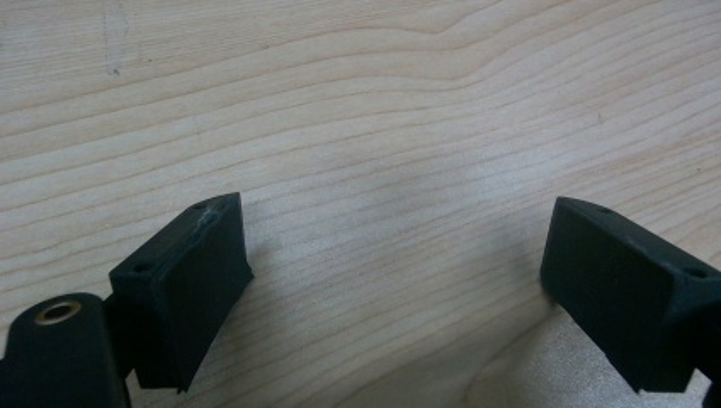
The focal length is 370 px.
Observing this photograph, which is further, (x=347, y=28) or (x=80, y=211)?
(x=347, y=28)

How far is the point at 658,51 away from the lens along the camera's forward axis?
0.139 meters

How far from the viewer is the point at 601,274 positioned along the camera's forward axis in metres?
0.069

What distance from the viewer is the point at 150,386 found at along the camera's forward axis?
6.5 cm

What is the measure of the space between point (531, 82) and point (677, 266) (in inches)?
3.67

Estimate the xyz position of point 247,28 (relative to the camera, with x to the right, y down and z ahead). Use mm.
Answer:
(-45, -70, 145)

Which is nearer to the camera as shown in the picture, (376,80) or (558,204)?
(558,204)

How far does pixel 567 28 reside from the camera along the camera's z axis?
0.145 m

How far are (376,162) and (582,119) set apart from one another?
0.072 meters

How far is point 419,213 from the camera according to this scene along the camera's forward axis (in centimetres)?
10.9

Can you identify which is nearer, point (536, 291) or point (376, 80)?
point (536, 291)

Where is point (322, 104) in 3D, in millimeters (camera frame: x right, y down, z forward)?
(-13, -34, 127)

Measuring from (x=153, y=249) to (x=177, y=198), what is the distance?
1.87 inches

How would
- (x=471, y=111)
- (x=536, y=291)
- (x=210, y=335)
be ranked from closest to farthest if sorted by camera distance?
(x=210, y=335) → (x=536, y=291) → (x=471, y=111)

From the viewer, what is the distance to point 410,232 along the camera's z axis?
0.349 ft

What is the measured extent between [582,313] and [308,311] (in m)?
0.063

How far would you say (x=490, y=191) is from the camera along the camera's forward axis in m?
0.112

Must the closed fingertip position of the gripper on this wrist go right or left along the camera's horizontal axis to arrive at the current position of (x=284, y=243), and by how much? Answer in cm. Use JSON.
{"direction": "left", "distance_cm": 3.1}

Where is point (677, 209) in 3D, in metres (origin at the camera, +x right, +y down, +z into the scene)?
(0.095, 0.002, 0.109)

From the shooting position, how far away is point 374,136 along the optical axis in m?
0.121

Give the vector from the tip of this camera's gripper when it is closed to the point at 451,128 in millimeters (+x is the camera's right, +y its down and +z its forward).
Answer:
(21, -33, 9)

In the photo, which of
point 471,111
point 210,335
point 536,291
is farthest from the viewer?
point 471,111

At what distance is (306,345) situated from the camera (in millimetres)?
93

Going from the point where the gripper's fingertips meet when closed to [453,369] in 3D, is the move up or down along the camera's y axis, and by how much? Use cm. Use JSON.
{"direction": "down", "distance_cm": 3.3}

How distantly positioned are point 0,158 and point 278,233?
9.5cm

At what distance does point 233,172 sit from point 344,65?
5.7 centimetres

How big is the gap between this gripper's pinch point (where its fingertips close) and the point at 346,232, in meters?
0.015
